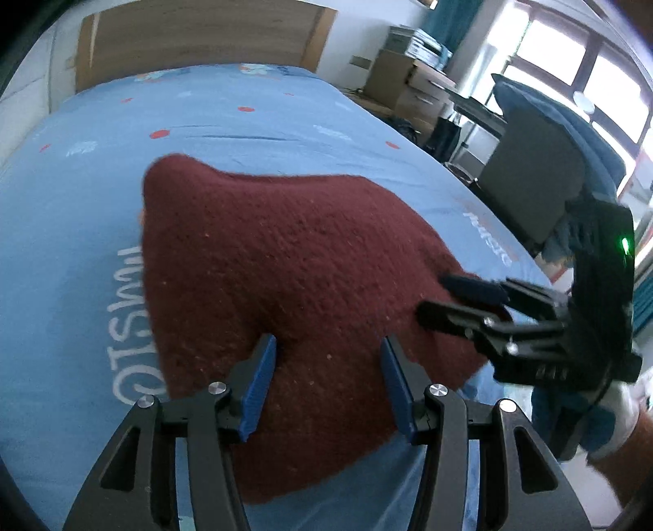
**What's the z-distance of the spot at pixel (x=299, y=355) from the camera, in inches? Use a full sentence.**
The distance between the lens and the spot at pixel (x=299, y=355) is 5 inches.

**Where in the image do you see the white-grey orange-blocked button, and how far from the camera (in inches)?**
The camera can't see the white-grey orange-blocked button from here.

**Find the blue bed sheet. Give the pixel, then the depth in inches.**
(x=244, y=122), 18 inches

**Distance between the spot at pixel (x=395, y=136) and the dark red knitted garment at (x=285, y=286) please
(in inches) Use a full sentence.**
A straight line from the spot at pixel (x=395, y=136) to the dark red knitted garment at (x=285, y=286) would be 29 inches long.

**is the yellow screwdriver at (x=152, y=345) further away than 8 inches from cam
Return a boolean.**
I can't tell, because I don't see any yellow screwdriver.

